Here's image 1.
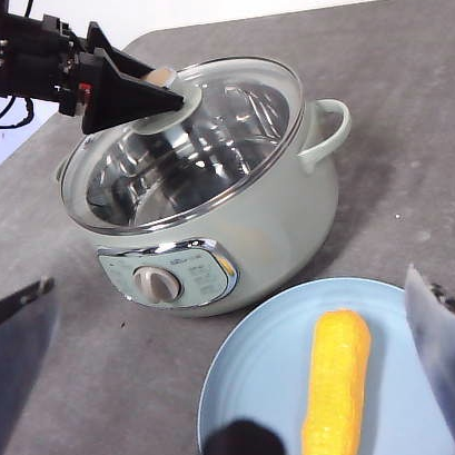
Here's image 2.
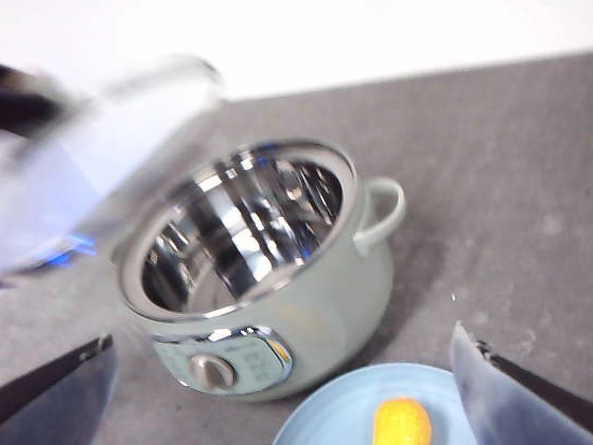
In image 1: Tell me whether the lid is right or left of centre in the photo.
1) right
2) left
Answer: 2
